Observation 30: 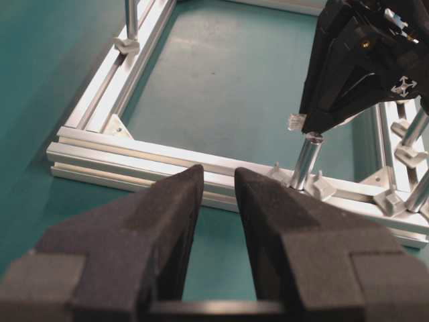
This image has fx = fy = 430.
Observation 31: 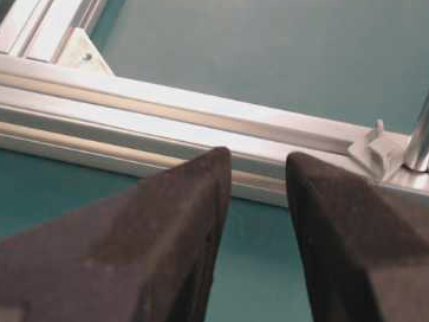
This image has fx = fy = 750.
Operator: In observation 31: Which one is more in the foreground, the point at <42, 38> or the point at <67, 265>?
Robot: The point at <67, 265> sits closer.
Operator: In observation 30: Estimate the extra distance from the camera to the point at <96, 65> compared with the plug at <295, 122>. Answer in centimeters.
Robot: 16.1 centimeters.
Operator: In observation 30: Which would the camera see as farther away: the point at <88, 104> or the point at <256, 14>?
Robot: the point at <256, 14>
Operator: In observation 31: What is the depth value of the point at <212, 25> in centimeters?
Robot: 39.6 centimeters, roughly.
